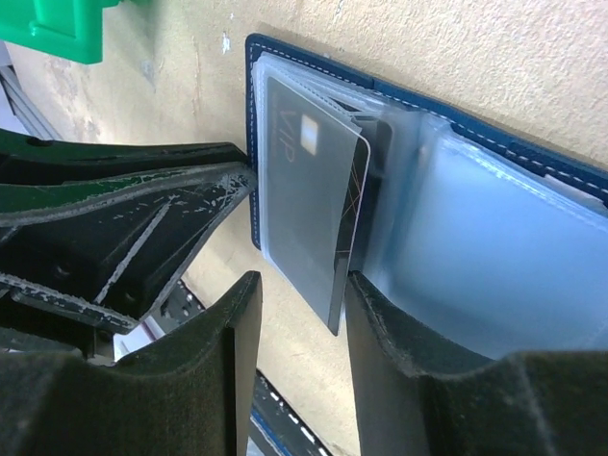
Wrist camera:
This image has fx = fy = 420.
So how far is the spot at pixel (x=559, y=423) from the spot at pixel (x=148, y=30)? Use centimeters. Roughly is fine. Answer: 24
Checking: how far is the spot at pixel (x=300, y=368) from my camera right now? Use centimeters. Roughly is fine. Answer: 26
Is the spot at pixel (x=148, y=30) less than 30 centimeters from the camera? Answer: yes
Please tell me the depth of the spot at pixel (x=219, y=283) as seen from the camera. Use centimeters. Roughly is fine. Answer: 30
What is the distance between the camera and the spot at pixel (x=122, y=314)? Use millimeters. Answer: 171
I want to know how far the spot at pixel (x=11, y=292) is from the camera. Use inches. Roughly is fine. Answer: 6
